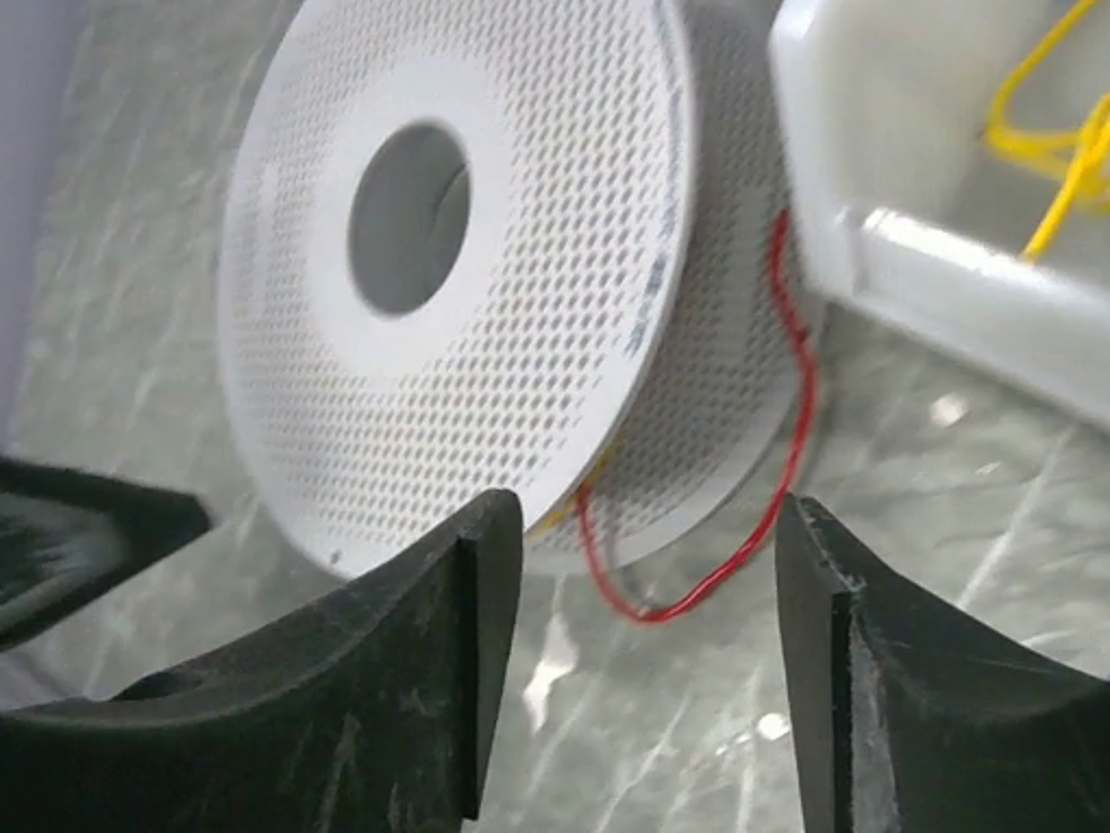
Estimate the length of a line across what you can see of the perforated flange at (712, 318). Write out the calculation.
Real size ≈ 15.2 cm
Endpoints: (677, 537), (762, 20)
Size in the image = √((762 − 677)² + (537 − 20)²) = 524 px
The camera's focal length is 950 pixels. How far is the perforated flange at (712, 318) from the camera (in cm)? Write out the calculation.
Distance from the camera = focal length × real size / size in the image = 950 × 15.2 / 524 = 27.6 cm
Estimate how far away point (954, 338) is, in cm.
19.7
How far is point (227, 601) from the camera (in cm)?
42.3
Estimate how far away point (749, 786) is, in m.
0.252
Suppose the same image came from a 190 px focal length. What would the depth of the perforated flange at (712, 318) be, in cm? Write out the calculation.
Distance from the camera = focal length × real size / size in the image = 190 × 15.2 / 524 = 5.5 cm
